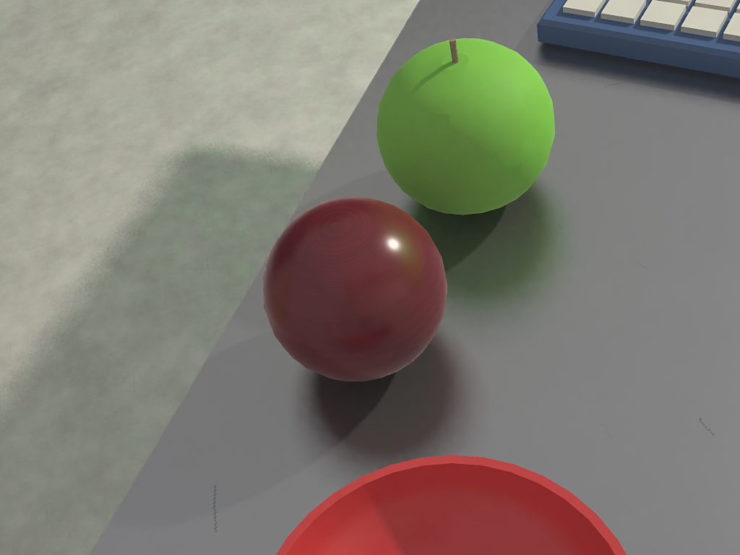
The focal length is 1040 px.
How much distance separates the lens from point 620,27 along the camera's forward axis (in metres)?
0.483

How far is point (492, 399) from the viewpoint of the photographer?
1.233 feet

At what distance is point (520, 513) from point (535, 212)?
0.148m

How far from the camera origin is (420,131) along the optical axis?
39.7 centimetres

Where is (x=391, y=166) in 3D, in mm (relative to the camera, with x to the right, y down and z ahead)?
(9, -44, 417)

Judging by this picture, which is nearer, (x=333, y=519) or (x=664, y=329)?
(x=333, y=519)

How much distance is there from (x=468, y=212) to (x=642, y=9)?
0.488 feet

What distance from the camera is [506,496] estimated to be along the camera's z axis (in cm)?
32.8

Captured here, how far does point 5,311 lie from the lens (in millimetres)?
1418

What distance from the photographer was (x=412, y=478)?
333mm

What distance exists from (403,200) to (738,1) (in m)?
0.183

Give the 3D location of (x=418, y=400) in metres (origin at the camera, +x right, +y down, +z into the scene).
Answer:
(0.018, 0.045, 0.382)

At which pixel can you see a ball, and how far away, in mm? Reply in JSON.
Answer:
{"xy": [355, 289], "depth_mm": 344}

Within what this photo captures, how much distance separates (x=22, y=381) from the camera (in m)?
1.328

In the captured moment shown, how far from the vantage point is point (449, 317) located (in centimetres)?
40.5

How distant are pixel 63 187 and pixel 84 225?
10.2 cm

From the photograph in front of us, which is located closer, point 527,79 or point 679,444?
point 679,444

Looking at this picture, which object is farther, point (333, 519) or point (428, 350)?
point (428, 350)
